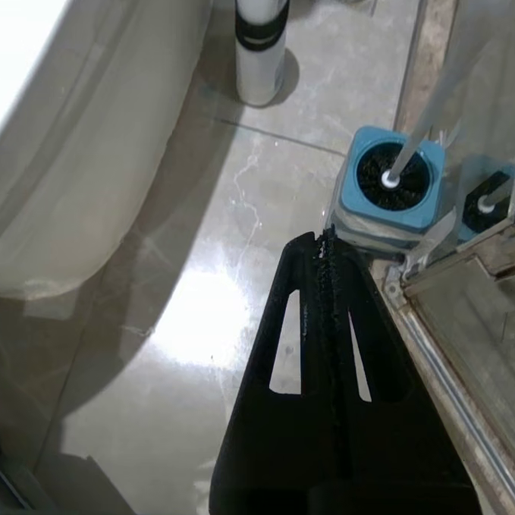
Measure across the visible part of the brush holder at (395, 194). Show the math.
Actual size ≈ 10.9 cm
Edge pixels: (337, 178), (438, 207)
Size in pixels = sqrt((438 - 337)^2 + (207 - 178)^2) = 105 px
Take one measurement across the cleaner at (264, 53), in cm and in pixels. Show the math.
Actual size ≈ 6.1 cm
Edge pixels: (236, 53), (284, 53)
Size in pixels = 284 - 236 = 48 px
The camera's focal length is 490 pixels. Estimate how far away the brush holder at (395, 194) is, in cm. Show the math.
Distance from the camera = focal length * actual size / size in pixels = 490 * 10.9 / 105 = 50.9 cm
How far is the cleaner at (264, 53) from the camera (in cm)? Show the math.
Distance from the camera = focal length * actual size / size in pixels = 490 * 6.1 / 48 = 62.3 cm
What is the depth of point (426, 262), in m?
0.520
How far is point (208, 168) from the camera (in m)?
0.700
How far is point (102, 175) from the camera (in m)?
0.565
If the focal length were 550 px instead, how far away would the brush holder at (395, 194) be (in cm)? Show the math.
Distance from the camera = focal length * actual size / size in pixels = 550 * 10.9 / 105 = 57.1 cm
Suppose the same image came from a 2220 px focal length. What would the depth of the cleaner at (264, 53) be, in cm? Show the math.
Distance from the camera = focal length * actual size / size in pixels = 2220 * 6.1 / 48 = 282.1 cm
